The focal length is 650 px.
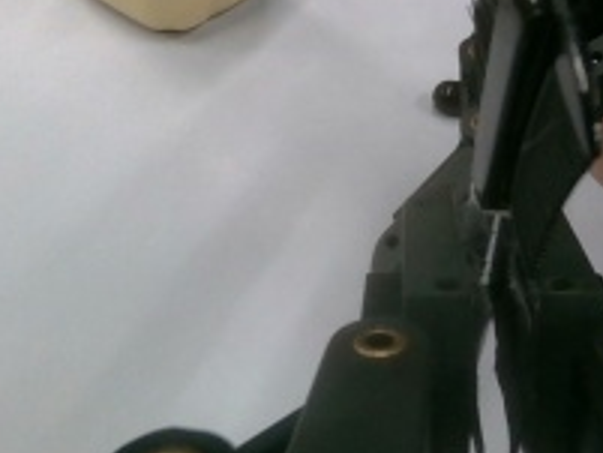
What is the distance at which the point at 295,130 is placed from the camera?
0.303 meters

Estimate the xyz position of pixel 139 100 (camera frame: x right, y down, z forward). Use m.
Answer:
(-0.070, -0.057, 0.305)

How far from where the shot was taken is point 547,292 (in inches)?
2.91

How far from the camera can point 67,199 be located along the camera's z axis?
0.885 feet

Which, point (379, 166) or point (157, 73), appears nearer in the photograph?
point (379, 166)

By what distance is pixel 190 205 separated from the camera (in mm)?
273

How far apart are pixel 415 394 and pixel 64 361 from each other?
0.190 m

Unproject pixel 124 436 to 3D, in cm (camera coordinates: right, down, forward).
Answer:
(-5.4, 6.5, 21.8)

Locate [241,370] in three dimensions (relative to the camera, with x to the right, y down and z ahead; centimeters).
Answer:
(-1.9, 4.9, 23.3)

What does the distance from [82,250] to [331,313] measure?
0.309 ft

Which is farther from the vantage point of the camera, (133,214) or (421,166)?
(421,166)

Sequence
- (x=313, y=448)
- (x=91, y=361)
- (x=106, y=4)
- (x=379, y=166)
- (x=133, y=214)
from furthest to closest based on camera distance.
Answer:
(x=106, y=4) → (x=379, y=166) → (x=133, y=214) → (x=91, y=361) → (x=313, y=448)

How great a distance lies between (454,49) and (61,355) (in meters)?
0.246

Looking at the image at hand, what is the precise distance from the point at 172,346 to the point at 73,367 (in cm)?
3.1

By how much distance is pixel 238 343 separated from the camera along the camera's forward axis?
23.9cm

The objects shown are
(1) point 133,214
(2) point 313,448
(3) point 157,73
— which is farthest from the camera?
(3) point 157,73

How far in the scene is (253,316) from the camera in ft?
0.806

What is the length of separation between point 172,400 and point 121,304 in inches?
1.61

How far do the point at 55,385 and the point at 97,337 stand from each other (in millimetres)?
19

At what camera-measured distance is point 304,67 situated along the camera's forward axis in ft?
1.081

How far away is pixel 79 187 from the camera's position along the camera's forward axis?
27.3 cm

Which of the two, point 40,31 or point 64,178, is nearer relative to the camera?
point 64,178

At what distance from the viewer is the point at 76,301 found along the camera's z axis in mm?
244
